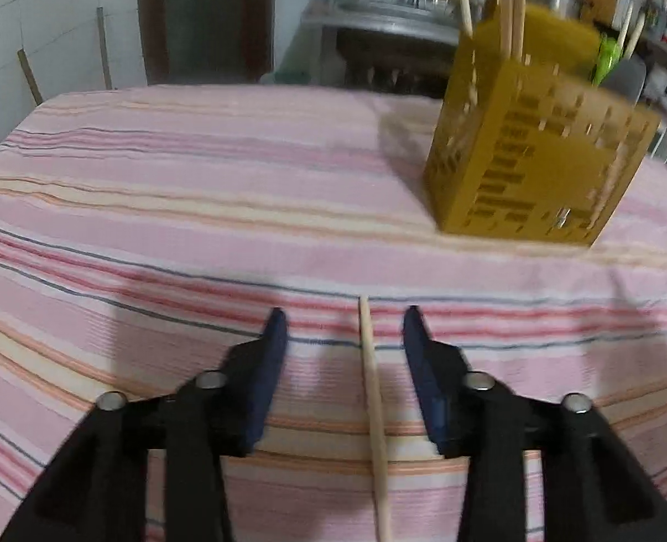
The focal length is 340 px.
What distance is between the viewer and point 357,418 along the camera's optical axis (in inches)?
5.86

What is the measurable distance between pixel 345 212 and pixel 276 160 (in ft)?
0.255

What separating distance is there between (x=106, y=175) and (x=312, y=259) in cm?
19.3

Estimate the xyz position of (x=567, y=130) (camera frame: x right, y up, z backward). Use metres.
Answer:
(0.145, 0.082, -0.161)

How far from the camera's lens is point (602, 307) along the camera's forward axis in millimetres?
190

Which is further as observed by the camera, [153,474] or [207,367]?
[207,367]

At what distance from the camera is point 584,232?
223mm

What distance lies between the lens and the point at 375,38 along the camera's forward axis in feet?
2.643

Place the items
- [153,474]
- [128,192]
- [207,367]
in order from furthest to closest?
[128,192] → [207,367] → [153,474]

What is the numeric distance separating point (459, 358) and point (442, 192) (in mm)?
160

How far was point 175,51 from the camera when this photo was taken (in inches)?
48.34

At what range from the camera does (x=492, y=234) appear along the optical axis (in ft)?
0.743

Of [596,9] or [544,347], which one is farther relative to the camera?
[596,9]

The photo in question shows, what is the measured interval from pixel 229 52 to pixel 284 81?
0.348 meters

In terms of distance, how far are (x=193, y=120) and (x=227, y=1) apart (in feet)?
4.232

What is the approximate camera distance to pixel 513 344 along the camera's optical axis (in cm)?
17.4

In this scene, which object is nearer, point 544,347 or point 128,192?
point 544,347

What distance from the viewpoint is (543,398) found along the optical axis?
153 mm

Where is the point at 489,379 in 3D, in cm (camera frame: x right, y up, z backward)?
(4.0, -2.9, -8.0)

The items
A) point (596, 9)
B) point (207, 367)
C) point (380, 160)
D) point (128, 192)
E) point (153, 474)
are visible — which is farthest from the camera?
point (596, 9)

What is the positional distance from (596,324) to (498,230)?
0.332 feet

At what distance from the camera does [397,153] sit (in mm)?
281

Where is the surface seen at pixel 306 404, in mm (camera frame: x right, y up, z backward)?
(-13, -63, -152)
